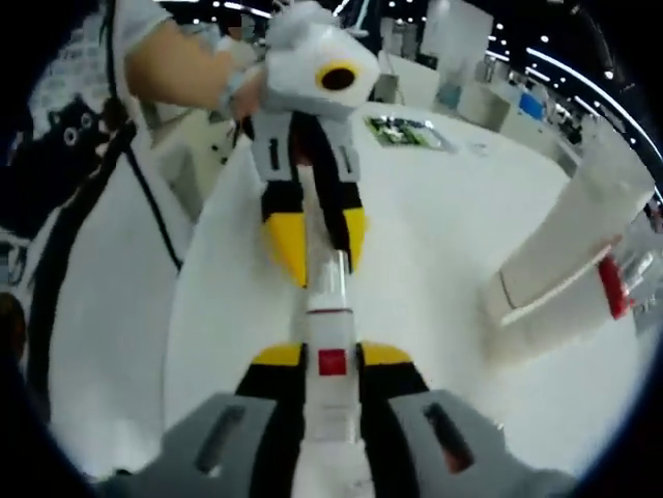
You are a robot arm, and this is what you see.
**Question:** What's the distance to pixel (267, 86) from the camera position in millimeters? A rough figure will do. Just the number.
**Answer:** 112

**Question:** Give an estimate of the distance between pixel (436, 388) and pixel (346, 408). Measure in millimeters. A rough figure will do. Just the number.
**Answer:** 84

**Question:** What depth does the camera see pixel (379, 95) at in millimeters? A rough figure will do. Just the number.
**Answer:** 1557

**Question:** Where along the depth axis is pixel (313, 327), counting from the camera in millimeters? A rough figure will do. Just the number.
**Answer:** 121

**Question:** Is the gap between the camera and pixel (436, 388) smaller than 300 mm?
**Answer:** Yes

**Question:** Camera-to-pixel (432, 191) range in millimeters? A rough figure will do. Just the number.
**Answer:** 253

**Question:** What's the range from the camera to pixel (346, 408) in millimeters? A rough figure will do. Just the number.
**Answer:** 91

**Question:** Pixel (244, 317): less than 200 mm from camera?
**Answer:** Yes

